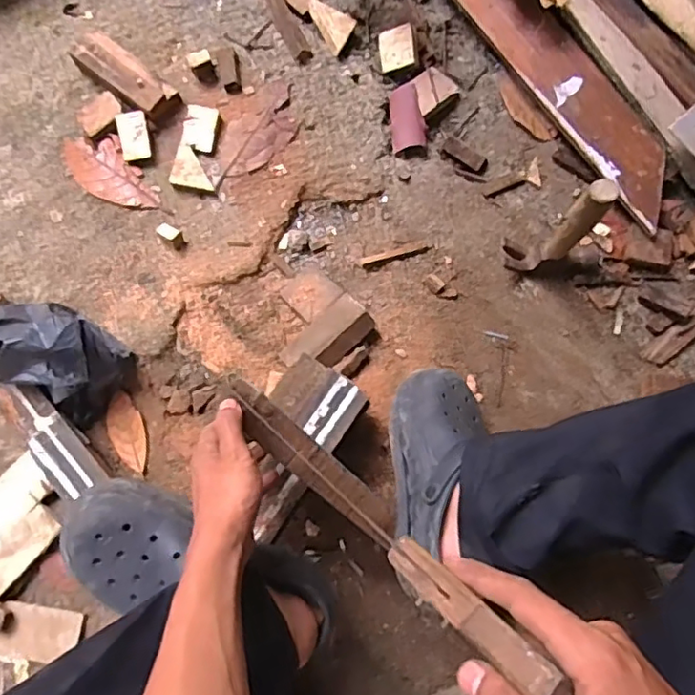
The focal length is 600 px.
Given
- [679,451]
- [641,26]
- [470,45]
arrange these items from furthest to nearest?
[470,45] > [641,26] > [679,451]

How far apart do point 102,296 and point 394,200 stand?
404 millimetres

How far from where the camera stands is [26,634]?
28.46 inches

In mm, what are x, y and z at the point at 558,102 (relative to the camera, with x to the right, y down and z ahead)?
(277, -321, 784)

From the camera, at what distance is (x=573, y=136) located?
775 mm

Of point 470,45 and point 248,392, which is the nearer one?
point 248,392

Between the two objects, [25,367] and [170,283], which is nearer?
[25,367]

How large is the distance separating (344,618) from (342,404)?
0.916 feet

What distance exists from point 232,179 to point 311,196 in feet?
0.35

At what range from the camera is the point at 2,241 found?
2.634 feet

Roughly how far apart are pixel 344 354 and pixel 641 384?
371 mm

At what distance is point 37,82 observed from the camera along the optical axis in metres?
0.84

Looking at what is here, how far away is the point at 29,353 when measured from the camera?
26.60 inches

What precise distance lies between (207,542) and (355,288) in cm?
43.9

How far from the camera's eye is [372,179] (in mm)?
811

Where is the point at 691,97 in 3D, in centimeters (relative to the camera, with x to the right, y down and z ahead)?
(43.5, -31.6, 75.3)

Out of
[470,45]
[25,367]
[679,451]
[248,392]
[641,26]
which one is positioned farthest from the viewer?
[470,45]

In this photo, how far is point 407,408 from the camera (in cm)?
68.6

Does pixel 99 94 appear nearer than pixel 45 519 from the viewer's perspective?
No

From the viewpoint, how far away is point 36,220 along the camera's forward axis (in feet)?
2.65

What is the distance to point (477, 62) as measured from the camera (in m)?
0.85

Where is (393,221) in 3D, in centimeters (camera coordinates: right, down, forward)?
(6.2, -16.9, 80.6)

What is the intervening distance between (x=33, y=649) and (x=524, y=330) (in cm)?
70.8
